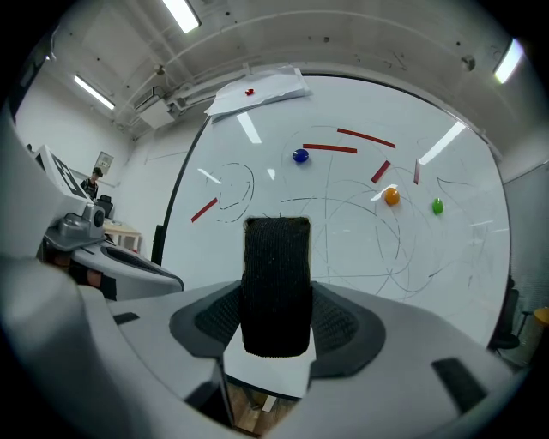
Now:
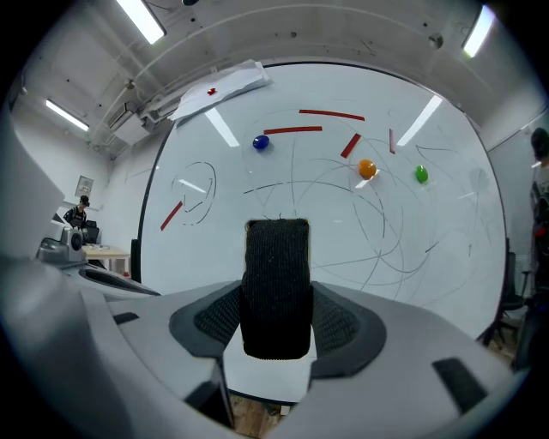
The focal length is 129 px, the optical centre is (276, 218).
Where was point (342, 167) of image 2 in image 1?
[371, 192]
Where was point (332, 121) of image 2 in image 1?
[366, 144]
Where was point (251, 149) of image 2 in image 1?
[290, 161]
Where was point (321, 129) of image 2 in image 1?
[356, 151]
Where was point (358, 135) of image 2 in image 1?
[388, 163]
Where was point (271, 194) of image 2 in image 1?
[306, 206]
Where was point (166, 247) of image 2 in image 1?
[196, 239]
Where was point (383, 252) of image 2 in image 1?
[394, 271]
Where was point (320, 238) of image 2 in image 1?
[343, 252]
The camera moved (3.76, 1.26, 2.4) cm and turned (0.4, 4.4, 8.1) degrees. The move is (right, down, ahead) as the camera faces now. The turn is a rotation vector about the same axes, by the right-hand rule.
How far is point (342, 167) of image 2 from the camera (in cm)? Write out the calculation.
In image 1: (371, 192)
Lens distortion: too large to triangulate
Depth ≈ 17.9 cm
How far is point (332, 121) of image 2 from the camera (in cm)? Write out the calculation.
In image 1: (366, 144)
Lens distortion: too large to triangulate
Depth ≈ 19.6 cm
